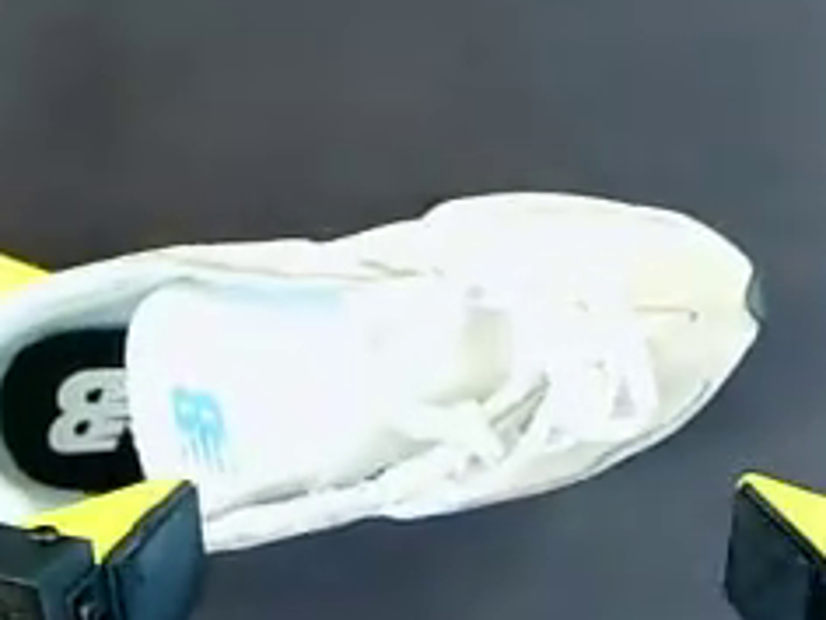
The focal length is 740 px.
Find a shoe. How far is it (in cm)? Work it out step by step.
Location: (470, 355)
Edge pixels: (301, 245), (347, 521)
Apparent size = √((347 - 301)² + (521 - 245)²) = 280 px
Physical size ≈ 7.5 cm
Depth = focal length · physical size / apparent size = 740 · 7.5 / 280 = 19.8 cm
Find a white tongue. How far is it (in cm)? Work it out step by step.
Location: (267, 390)
Edge pixels: (315, 290), (318, 486)
Apparent size = √((318 - 315)² + (486 - 290)²) = 196 px
Physical size ≈ 5.2 cm
Depth = focal length · physical size / apparent size = 740 · 5.2 / 196 = 19.6 cm
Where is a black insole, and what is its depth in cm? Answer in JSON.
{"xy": [64, 425], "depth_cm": 22.0}
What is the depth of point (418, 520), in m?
0.276
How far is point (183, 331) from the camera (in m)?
0.181
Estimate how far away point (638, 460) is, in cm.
29.0
